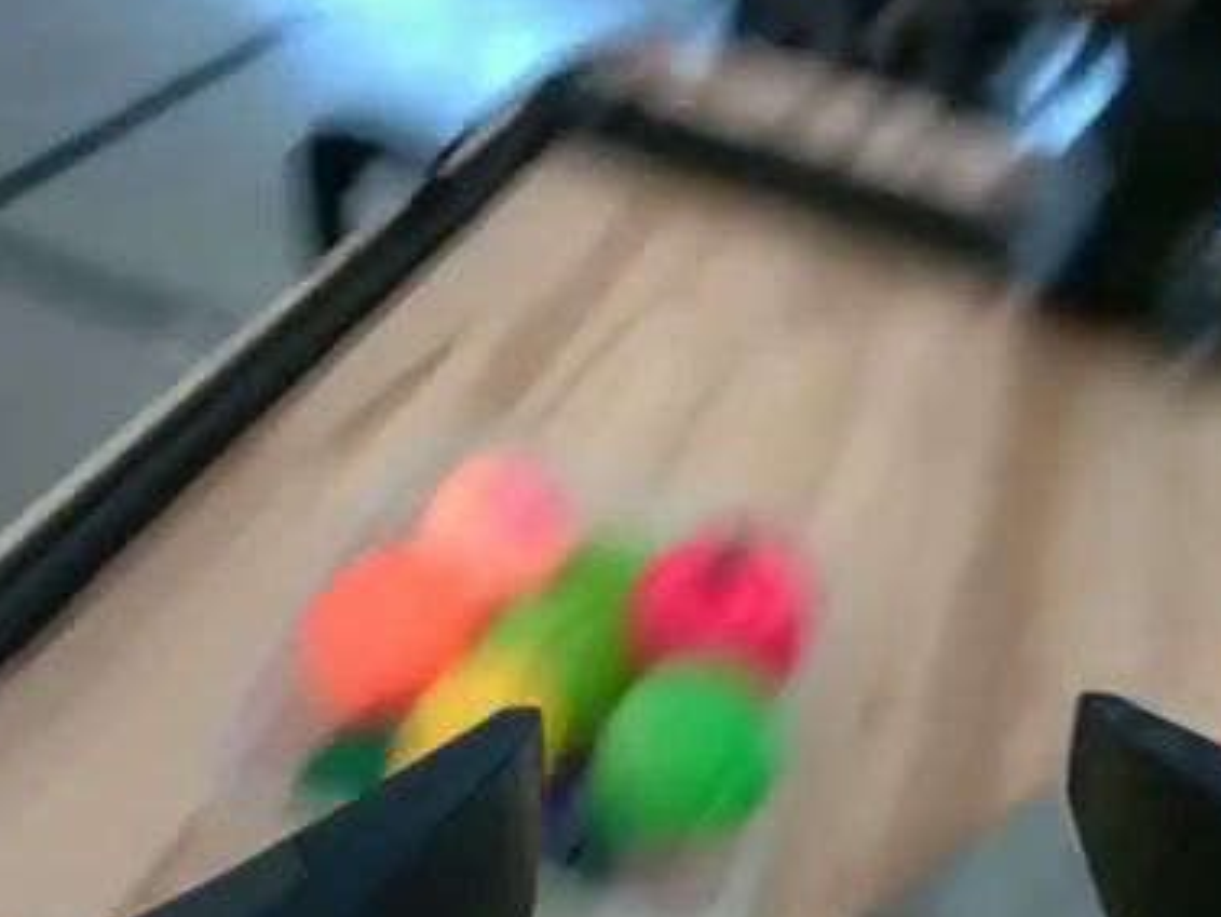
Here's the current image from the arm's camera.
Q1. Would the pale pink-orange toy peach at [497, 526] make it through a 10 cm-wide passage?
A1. Yes.

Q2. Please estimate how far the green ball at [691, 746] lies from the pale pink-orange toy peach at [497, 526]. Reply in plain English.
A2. The green ball at [691, 746] and the pale pink-orange toy peach at [497, 526] sit about 11.5 cm from each other.

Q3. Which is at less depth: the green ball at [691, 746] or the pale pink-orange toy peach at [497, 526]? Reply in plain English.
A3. Of the green ball at [691, 746] and the pale pink-orange toy peach at [497, 526], the lower depth value goes to the green ball.

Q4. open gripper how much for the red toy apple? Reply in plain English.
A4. The real-world width of the red toy apple is close to 5.4 cm.

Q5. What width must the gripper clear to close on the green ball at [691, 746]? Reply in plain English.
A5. A grasp on the green ball at [691, 746] requires a jaw opening of about 5.1 cm.

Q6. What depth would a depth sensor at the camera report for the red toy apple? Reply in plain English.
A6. As far as I can tell, the red toy apple is 32.2 cm from the camera.

